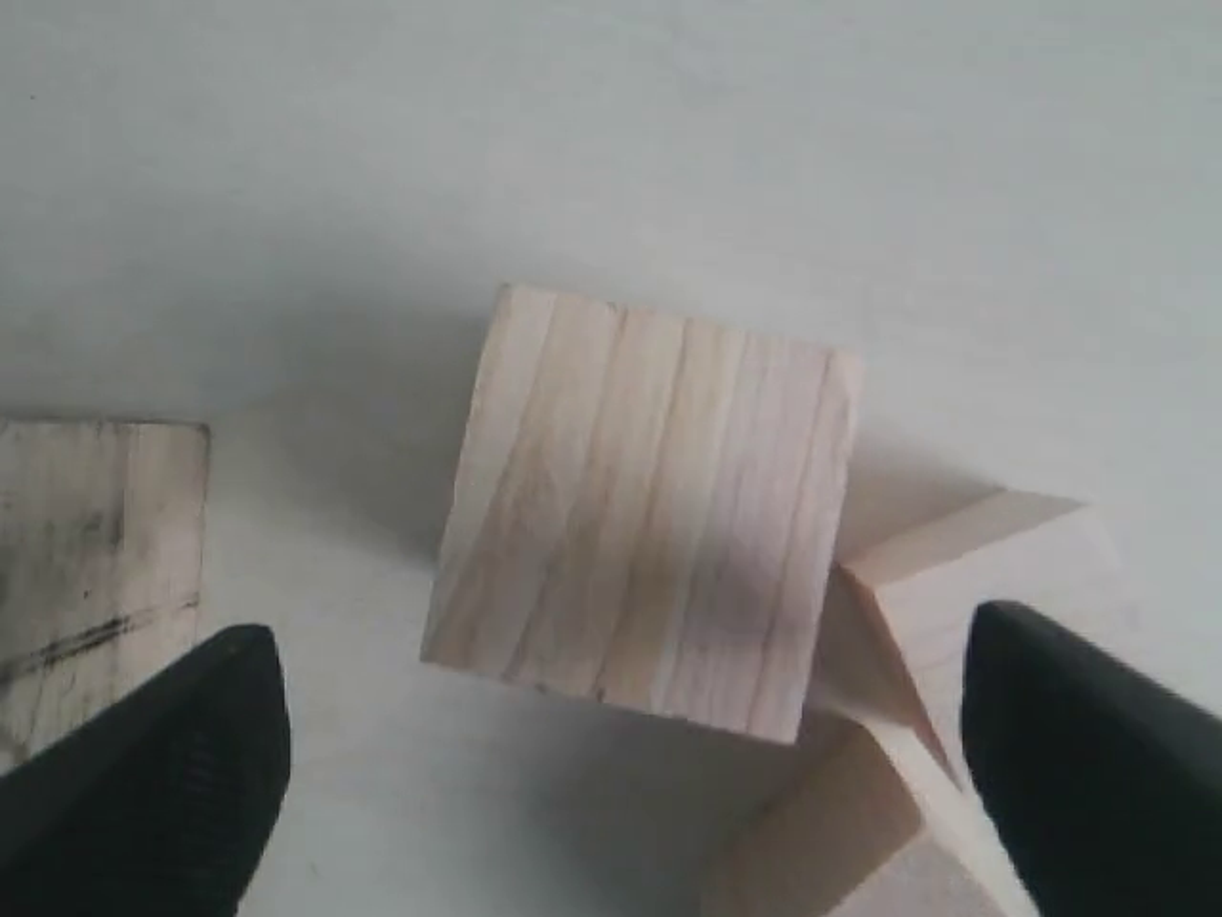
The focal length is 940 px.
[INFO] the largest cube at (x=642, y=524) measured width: 0.06 metres
